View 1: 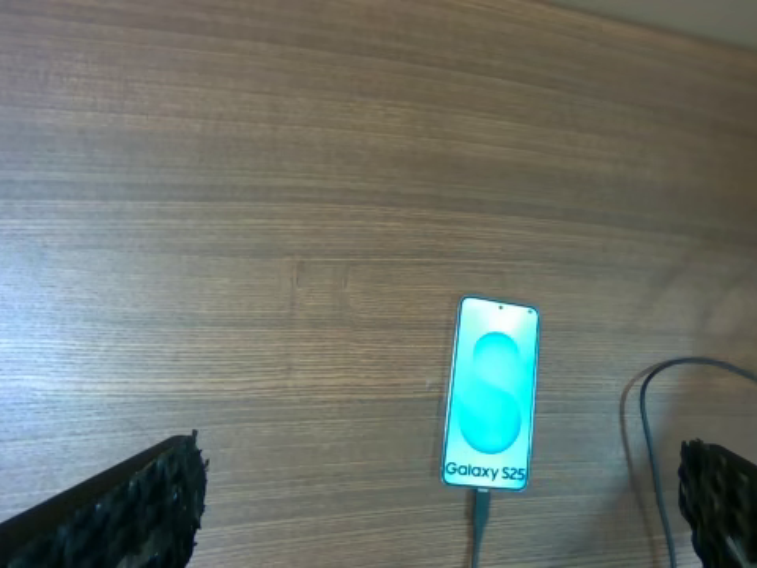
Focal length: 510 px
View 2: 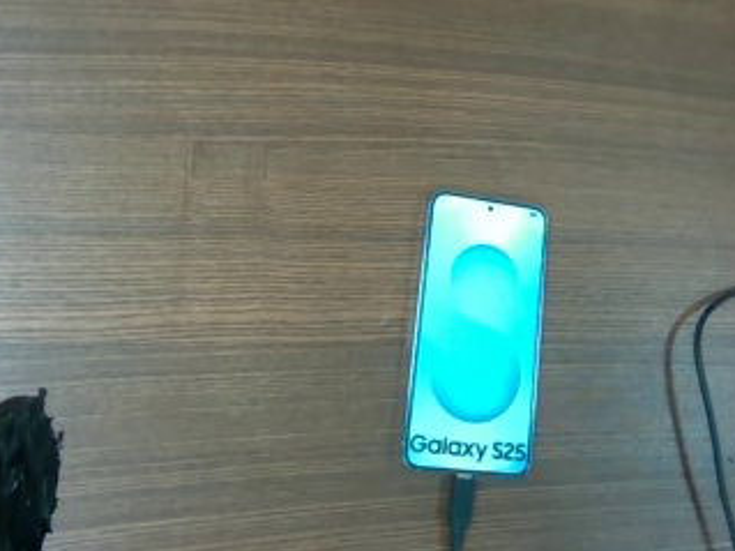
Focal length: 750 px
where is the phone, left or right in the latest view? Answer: right
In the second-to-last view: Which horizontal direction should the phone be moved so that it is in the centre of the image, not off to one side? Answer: left
